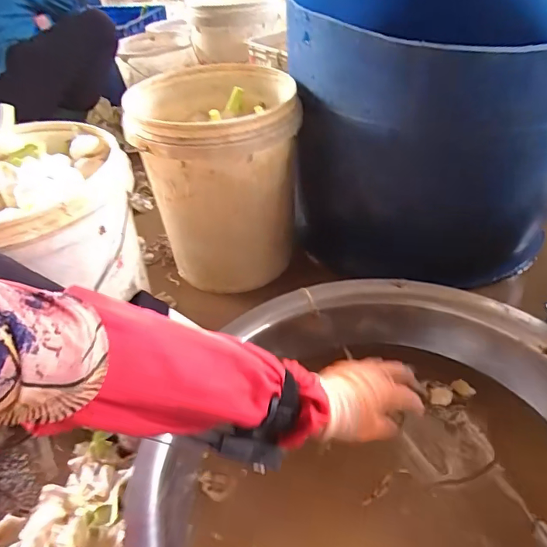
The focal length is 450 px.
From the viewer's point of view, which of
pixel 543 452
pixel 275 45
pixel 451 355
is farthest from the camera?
pixel 275 45

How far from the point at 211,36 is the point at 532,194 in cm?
109.9

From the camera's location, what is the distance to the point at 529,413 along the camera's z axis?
2.020 ft

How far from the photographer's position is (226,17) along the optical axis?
1386 mm

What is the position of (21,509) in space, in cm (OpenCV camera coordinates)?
(-35.3, 33.1, 63.5)

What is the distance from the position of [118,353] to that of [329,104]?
0.63m

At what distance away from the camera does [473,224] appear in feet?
2.82

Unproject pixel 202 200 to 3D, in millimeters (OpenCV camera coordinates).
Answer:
(-126, -131, 808)

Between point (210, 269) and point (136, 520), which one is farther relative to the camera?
point (210, 269)

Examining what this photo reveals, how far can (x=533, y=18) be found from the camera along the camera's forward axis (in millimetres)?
1059

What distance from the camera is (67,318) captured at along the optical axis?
0.28m

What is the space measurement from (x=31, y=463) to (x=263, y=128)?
638 mm

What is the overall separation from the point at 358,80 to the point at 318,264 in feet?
1.32

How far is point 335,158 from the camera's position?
0.86 m

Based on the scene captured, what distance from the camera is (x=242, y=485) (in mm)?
566

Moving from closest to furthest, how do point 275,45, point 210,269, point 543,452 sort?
point 543,452, point 210,269, point 275,45

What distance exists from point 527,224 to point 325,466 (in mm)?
599

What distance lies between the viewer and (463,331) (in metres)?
0.66

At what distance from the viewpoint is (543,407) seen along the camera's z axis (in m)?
0.61

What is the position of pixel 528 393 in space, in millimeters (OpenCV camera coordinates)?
(352, 166, 625)

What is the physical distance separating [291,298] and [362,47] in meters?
0.40

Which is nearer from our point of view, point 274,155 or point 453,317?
point 453,317
